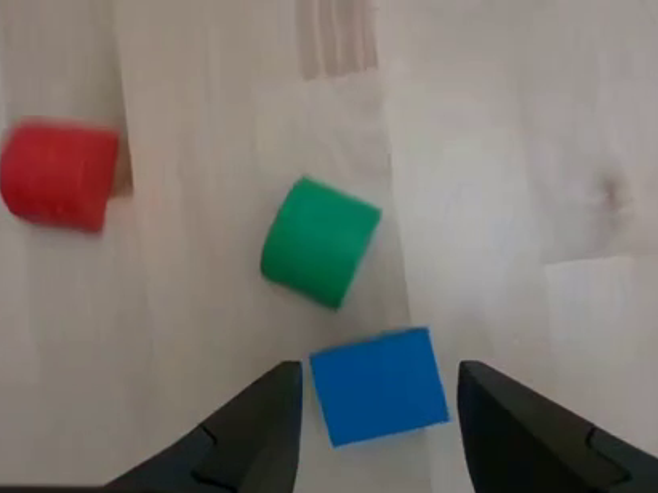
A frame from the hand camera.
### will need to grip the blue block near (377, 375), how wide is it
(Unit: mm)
37 mm

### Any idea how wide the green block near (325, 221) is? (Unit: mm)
30 mm

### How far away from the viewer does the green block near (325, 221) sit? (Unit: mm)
163 mm

